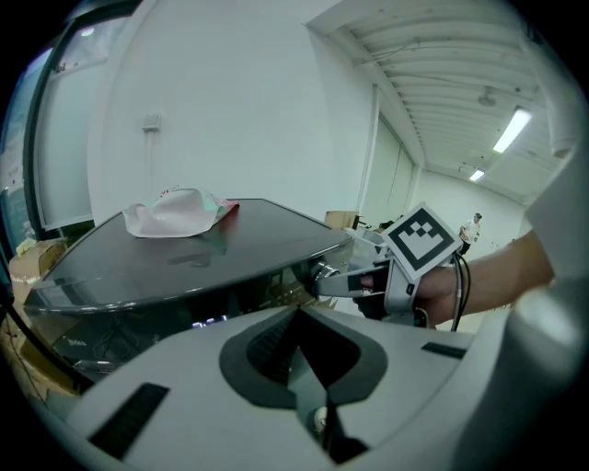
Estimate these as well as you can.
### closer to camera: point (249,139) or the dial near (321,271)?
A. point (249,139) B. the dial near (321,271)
B

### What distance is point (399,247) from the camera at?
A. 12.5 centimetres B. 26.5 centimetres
A

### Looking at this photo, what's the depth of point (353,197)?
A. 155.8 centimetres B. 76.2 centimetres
A

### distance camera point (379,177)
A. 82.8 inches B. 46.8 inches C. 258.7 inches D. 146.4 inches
A

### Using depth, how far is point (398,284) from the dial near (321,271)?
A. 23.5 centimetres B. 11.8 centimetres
B

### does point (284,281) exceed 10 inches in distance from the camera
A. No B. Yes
A

